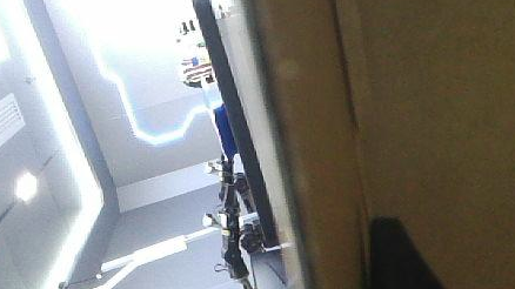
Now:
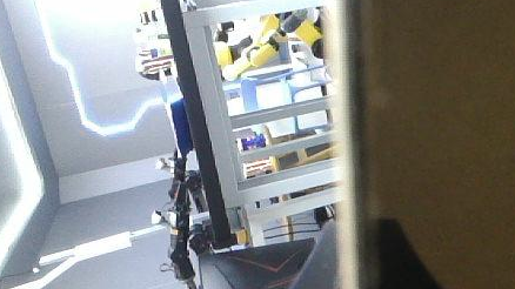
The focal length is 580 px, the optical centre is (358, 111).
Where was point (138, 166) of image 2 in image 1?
[188, 172]
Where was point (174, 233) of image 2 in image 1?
[226, 233]
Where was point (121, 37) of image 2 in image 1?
[163, 48]
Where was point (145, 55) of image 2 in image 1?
[186, 64]
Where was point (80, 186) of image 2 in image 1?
[137, 194]
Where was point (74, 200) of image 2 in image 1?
[132, 208]
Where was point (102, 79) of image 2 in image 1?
[149, 90]
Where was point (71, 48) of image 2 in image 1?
[118, 63]
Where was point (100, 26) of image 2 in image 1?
[144, 39]
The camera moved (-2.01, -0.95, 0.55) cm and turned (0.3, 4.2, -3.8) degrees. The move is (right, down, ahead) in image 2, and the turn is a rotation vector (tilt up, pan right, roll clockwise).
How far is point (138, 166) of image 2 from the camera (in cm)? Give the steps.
In image 1: (188, 172)
Lens distortion: small
Without the rotation = (188, 172) rotated by (-0.3, -4.2, 3.8) degrees = (137, 164)
Disparity in y = 164 - 166 = -2 px, too small to triangulate
Depth by eye ≈ 539.5 cm
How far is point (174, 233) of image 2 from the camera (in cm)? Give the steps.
In image 1: (226, 233)
Lens distortion: small
Without the rotation = (226, 233) rotated by (-0.3, -4.2, 3.8) degrees = (172, 228)
Disparity in y = 228 - 233 = -5 px, too small to triangulate
Depth by eye ≈ 231.0 cm
